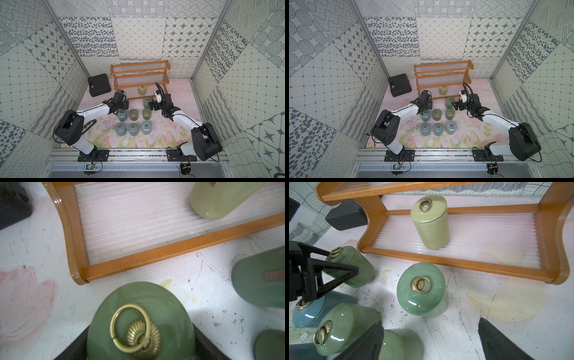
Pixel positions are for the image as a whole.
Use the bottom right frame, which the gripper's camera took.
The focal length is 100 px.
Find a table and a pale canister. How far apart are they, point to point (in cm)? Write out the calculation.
Table: at (489, 298), depth ≈ 19.9 cm
Pale canister: at (431, 223), depth ≈ 19.6 cm
Offset across the image ≈ 18.2 cm
Depth offset = 19.9 - 19.6 = 0.3 cm
Distance = sqrt(offset across the image^2 + depth offset^2) = sqrt(18.2^2 + 0.3^2) = 18.2 cm
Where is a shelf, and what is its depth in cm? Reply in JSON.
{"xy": [458, 263], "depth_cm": 22.3}
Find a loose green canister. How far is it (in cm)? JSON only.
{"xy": [421, 290], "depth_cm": 14.2}
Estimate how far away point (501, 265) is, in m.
0.201
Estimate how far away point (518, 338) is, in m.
0.165
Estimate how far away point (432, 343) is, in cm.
19.1
